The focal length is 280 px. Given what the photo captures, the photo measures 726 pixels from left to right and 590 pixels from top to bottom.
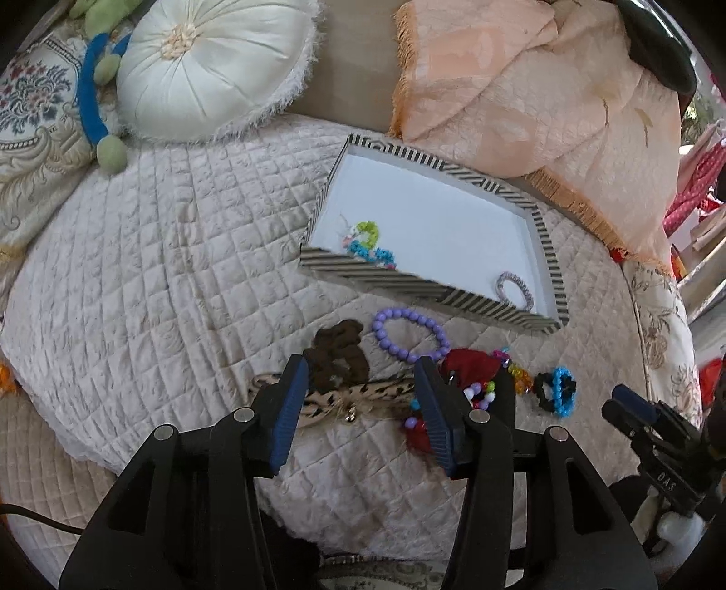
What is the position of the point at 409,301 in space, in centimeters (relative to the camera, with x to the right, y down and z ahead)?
(5.2, 0.3, 28.7)

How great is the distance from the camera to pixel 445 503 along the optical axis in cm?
19.3

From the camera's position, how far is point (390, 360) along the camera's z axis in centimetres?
24.9

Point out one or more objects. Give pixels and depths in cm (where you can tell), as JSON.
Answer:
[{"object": "silver-lilac bracelet", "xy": [515, 291]}, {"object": "leopard bow", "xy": [354, 400], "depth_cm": 20.5}, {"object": "purple bead bracelet", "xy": [411, 334]}, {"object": "peach fringed blanket", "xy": [545, 100], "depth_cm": 31.9}, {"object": "round white cushion", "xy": [209, 68]}, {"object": "striped box lid tray", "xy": [424, 286], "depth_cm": 26.7}]

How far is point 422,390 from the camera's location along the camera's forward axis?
102 mm

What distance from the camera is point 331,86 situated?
423 mm

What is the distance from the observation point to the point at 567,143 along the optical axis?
0.34 meters

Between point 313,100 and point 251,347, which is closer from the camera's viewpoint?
point 251,347

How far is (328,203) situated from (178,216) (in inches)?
7.39

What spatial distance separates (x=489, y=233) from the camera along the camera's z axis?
36.7 centimetres

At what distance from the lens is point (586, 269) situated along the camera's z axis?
1.337 feet

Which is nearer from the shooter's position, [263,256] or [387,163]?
[263,256]

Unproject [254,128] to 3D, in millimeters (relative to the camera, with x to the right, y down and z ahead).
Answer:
(-179, -289, 391)

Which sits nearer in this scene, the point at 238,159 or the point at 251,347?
the point at 251,347

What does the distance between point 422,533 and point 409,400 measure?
12.9 centimetres

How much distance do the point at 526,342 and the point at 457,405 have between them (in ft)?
0.90

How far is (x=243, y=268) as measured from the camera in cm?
26.7

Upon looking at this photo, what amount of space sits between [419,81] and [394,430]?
18.59 inches
